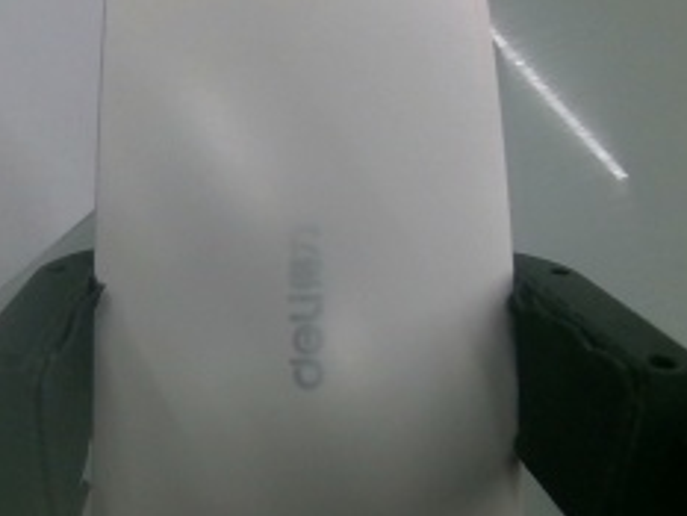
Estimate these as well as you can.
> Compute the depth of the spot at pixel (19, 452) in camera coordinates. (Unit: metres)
0.063m
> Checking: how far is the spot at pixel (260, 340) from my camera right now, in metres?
0.083m
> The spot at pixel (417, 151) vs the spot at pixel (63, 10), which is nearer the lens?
The spot at pixel (417, 151)
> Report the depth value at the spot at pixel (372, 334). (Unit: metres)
0.086m
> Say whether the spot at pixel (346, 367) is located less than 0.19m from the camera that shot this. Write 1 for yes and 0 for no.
1
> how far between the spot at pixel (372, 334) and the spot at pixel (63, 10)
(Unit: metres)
0.279m
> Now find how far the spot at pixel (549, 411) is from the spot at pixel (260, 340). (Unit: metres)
0.037m
